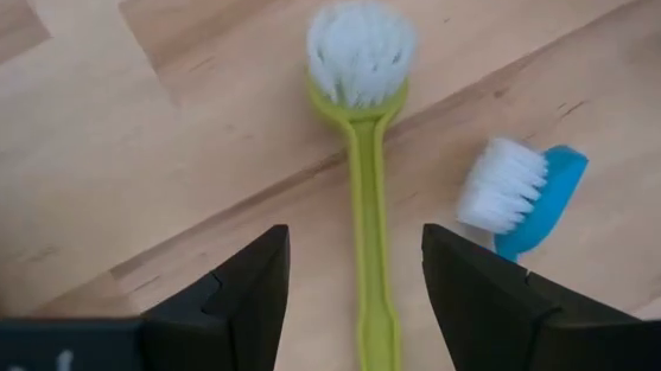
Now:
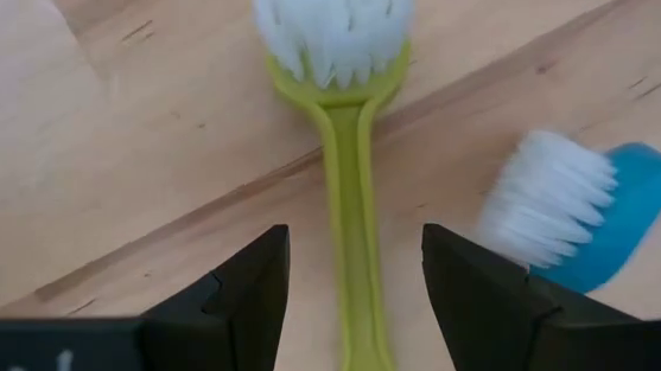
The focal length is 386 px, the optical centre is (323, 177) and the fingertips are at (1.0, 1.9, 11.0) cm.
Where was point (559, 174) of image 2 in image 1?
[512, 167]
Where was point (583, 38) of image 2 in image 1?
[525, 72]
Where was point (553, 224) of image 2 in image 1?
[509, 201]
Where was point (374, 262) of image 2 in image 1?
[384, 244]
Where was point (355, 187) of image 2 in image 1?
[371, 180]
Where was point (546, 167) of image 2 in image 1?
[503, 162]
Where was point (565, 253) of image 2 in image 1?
[517, 220]
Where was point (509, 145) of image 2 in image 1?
[477, 148]
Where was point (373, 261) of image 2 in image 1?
[383, 243]
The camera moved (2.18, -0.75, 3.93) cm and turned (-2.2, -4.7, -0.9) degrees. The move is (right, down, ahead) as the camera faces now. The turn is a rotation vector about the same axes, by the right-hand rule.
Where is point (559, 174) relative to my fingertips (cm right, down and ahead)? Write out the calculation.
Match in image 1: (512, 167)
Lens distortion: small, but the point shifts too little to triangulate reliably
Depth by eye ≈ 9.7 cm
Right of the camera = (x − centre x) × depth ÷ focal length = (559 − 323) × 9.7 ÷ 386 = 5.9 cm
Down from the camera = (y − centre y) × depth ÷ focal length = (174 − 177) × 9.7 ÷ 386 = -0.1 cm
Offset = (right, down, depth) − fingertips = (5.9, -0.1, 9.7) − (1.0, 1.9, 11.0) = (4.9, -2.0, -1.3) cm
Is that point where the fingertips would close? no
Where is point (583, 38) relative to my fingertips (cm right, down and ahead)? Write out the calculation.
Match in image 1: (525, 72)
Lens distortion: small
Without the rotation = (525, 72) rotated by (2.2, 4.7, 0.9) degrees = (572, 54)
Disparity in y = 54 − 38 = 16 px
Pixels from centre = 54 − 177 = -123 px
Depth = (focal length × move down − pixels from centre × move ahead) ÷ disparity = (386 × (-0.75) − (-123) × 3.93) ÷ 16 = (-289.5 − (-483.39)) ÷ 16 = 193.89 ÷ 16 = 12.1 cm
Right of the camera ≈ 8.3 cm
Down from the camera ≈ -4.4 cm
Offset = (right, down, depth) − fingertips = (8.3, -4.4, 12.1) − (1.0, 1.9, 11.0) = (7.3, -6.3, 1.1) cm
Is that point where the fingertips would close? no
